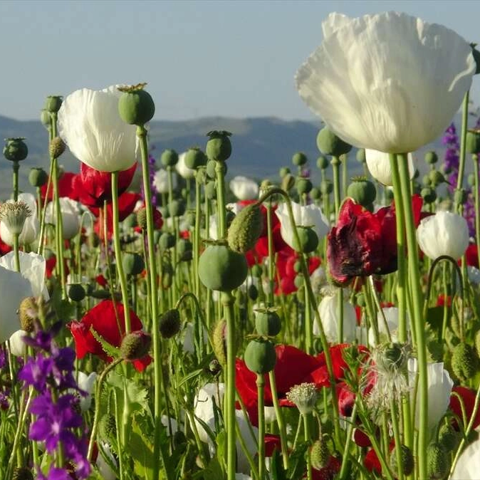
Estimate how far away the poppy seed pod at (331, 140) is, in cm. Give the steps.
Opposite edges: (319, 130), (348, 153)
Real size: about 3.4 cm
Apparent size = sqrt((348 - 319)^2 + (153 - 130)^2) = 37 px
Focal length: about 2810 px
Depth = focal length * real size / apparent size = 2810 * 3.4 / 37 = 258.2 cm
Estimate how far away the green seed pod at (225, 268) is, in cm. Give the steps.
Opposite edges: (197, 268), (247, 268)
Real size: about 3.7 cm
Apparent size = 247 - 197 = 50 px
Depth = focal length * real size / apparent size = 2810 * 3.7 / 50 = 207.9 cm
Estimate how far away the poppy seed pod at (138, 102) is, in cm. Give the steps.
Opposite edges: (142, 83), (142, 127)
Real size: about 3.5 cm
Apparent size = 127 - 83 = 44 px
Depth = focal length * real size / apparent size = 2810 * 3.5 / 44 = 223.5 cm
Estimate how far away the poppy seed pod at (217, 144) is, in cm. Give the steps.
Opposite edges: (218, 130), (218, 162)
Real size: about 2.8 cm
Apparent size = 162 - 130 = 32 px
Depth = focal length * real size / apparent size = 2810 * 2.8 / 32 = 245.9 cm
